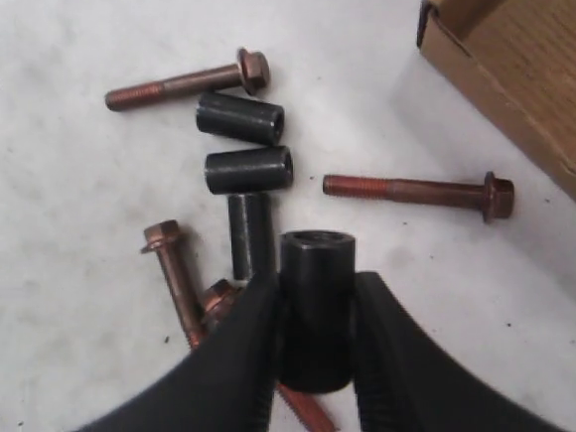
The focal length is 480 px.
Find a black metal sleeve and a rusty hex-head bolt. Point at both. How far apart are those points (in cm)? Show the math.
Black metal sleeve: at (230, 116), depth ≈ 20.0 cm
Rusty hex-head bolt: at (164, 235), depth ≈ 20.0 cm
Difference across the image ≈ 5.6 cm
Depth difference = 20.0 - 20.0 = 0.0 cm
Distance = √(difference across the image² + depth difference²) = √(5.6² + 0.0²) = 5.6 cm
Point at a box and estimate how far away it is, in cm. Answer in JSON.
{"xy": [530, 34], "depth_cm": 20.5}
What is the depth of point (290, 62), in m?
0.218
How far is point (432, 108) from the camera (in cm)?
20.8
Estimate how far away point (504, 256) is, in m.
0.197
